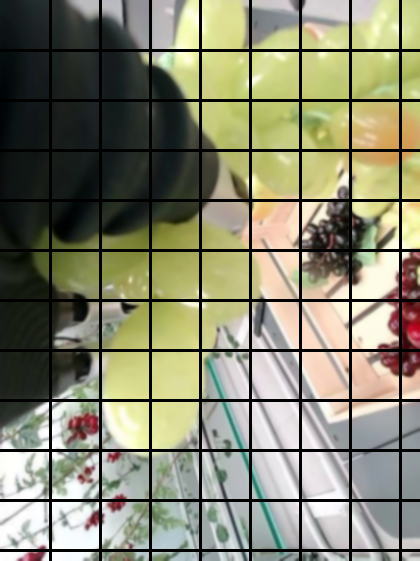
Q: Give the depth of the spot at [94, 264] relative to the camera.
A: 2.9 inches.
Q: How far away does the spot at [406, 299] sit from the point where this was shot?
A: 13.8 inches.
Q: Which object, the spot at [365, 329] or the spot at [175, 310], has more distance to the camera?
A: The spot at [365, 329].
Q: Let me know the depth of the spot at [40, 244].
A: 2.5 inches.
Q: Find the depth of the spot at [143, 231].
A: 3.0 inches.
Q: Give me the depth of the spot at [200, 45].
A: 3.2 inches.
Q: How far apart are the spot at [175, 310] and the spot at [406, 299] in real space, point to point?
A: 14.3 inches.
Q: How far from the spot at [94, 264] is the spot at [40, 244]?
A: 0.5 inches.
